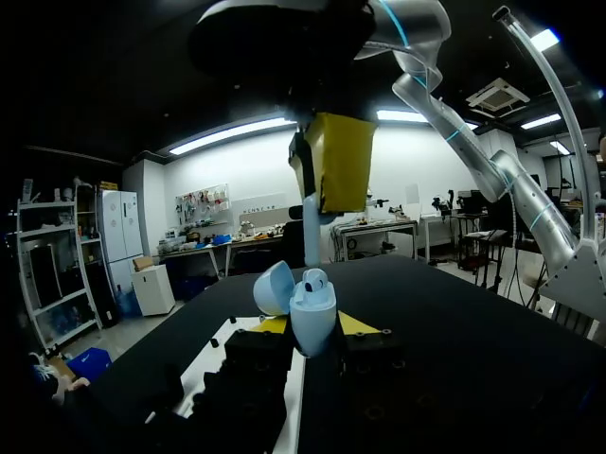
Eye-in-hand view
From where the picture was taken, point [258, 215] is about 303.0 cm away.
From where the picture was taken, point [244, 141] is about 300.9 cm away.
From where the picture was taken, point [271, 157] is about 302.3 cm away.
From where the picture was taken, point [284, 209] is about 302.5 cm away.
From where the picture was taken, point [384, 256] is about 72.0 cm away.
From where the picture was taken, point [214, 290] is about 54.8 cm away.
